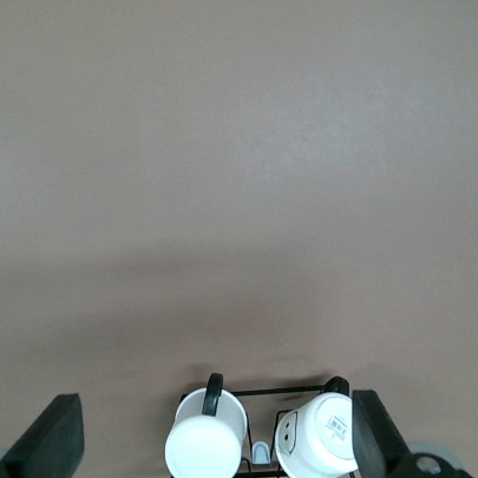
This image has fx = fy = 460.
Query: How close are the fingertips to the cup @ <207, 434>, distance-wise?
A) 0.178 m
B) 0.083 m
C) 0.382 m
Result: C
